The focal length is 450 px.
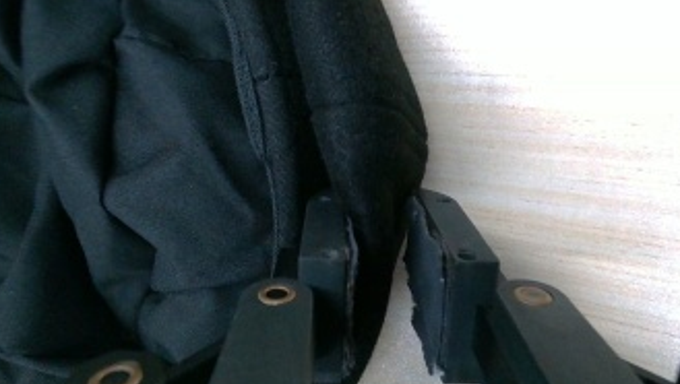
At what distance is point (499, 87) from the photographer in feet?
0.39

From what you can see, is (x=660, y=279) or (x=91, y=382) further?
(x=660, y=279)

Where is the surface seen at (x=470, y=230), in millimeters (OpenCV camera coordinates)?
(24, 7, 82)

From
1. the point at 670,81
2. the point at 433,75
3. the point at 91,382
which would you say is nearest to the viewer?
the point at 91,382

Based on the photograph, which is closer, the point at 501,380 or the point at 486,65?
the point at 501,380

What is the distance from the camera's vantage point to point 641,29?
104 millimetres

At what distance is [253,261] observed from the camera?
0.11 metres

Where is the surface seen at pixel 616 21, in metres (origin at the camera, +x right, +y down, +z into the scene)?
(0.065, -0.040, 0.105)

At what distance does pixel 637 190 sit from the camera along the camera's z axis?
109 mm

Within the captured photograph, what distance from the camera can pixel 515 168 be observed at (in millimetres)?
120

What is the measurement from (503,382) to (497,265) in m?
0.02

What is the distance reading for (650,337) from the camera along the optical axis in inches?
4.42

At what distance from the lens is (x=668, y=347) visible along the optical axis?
0.11 meters

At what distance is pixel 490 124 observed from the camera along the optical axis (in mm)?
120

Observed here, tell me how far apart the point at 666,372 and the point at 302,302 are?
0.335 ft

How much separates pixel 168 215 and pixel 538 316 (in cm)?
8.1

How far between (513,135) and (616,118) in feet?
0.08

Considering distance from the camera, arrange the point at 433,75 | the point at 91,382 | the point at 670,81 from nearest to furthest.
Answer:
the point at 91,382, the point at 670,81, the point at 433,75

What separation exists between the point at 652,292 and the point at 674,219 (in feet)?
0.06

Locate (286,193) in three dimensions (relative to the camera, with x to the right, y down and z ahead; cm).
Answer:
(-1.1, 0.0, 9.3)

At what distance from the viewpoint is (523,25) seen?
11.4 cm

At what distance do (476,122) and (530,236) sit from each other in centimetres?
3.4

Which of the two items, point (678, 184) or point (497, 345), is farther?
point (678, 184)
